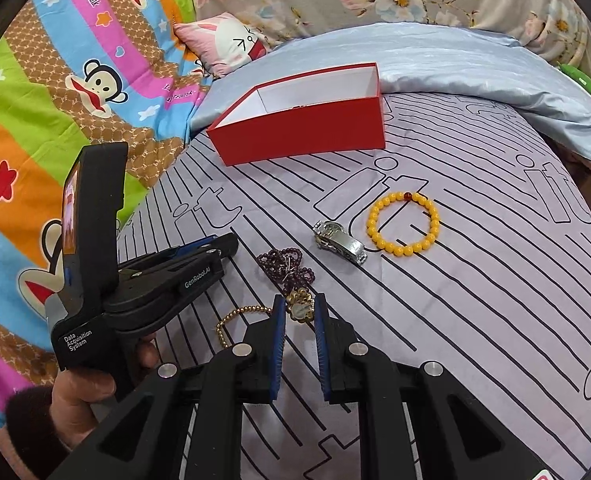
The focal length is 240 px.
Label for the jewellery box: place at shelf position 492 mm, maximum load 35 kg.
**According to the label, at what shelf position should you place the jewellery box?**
You should place it at shelf position 492 mm.

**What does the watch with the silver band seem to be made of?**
Shiny metal

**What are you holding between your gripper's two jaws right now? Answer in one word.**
Nothing

**As seen in the photo, which lies farther from the camera: the silver watch seen at [341, 240] or the open red box seen at [303, 135]?**
the open red box

**How much farther from the viewer is the point at [216, 95] than the point at [380, 133] in cm? A rough figure will do. Write numbers in words.**
thirty-three centimetres

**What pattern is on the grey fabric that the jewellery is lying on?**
It has dark line drawings made up mostly of many roughly parallel stripes.

**is the point at [219, 302] behind the point at [170, 278] depth-wise
Reply YES or NO.**
YES

